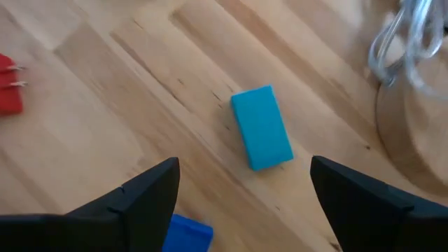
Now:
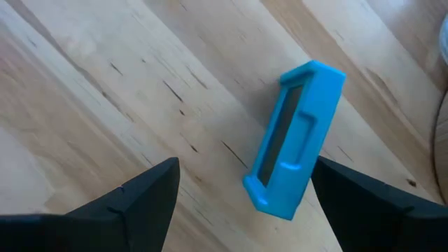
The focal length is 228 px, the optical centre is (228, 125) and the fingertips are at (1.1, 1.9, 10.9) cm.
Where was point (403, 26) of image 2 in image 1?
[347, 54]
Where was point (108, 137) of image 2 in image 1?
[176, 122]
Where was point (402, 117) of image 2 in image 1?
[355, 106]
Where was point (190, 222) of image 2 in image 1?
[225, 174]
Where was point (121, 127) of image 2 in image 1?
[184, 116]
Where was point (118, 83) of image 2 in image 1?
[183, 91]
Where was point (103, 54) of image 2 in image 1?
[174, 74]
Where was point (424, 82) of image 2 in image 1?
[364, 84]
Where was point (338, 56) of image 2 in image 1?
[309, 71]
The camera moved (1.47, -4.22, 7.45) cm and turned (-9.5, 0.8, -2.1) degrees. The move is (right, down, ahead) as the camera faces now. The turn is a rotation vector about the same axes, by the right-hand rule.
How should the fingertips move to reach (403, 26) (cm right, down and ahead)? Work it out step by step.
Same point in image 1: (347, 54)
Lens distortion: small
Without the rotation = (347, 54) rotated by (9.5, -0.8, 2.1) degrees = (354, 15)
Shift in x = 354 − 403 = -49 px
Pixels from centre = 354 − 228 = 126 px
Depth = (focal length × move right − pixels from centre × move ahead) / shift = (228 × 1.47 − 126 × 7.45) / (-49) = (335.16 − 938.7) / (-49) = -603.54 / (-49) = 12.3 cm
Right of the camera ≈ 9.6 cm
Down from the camera ≈ -5.4 cm
Offset = (right, down, depth) − fingertips = (9.6, -5.4, 12.3) − (1.1, 1.9, 10.9) = (8.5, -7.3, 1.4) cm
Between the fingers? no
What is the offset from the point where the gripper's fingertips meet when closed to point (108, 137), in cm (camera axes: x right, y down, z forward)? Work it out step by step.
Same point in image 1: (176, 122)
Lens distortion: small
Without the rotation = (176, 122) rotated by (9.5, -0.8, 2.1) degrees = (173, 82)
Shift in x = 173 − 108 = 65 px
Pixels from centre = 173 − 228 = -55 px
Depth = (focal length × move right − pixels from centre × move ahead) / shift = (228 × 1.47 − (-55) × 7.45) / 65 = (335.16 − (-409.75)) / 65 = 744.91 / 65 = 11.5 cm
Right of the camera = (x − centre x) × depth / focal length = (108 − 228) × 11.5 / 228 = -6.1 cm
Down from the camera = (y − centre y) × depth / focal length = (137 − 125) × 11.5 / 228 = 0.6 cm
Offset = (right, down, depth) − fingertips = (-6.1, 0.6, 11.5) − (1.1, 1.9, 10.9) = (-7.2, -1.3, 0.6) cm
Between the fingers? no
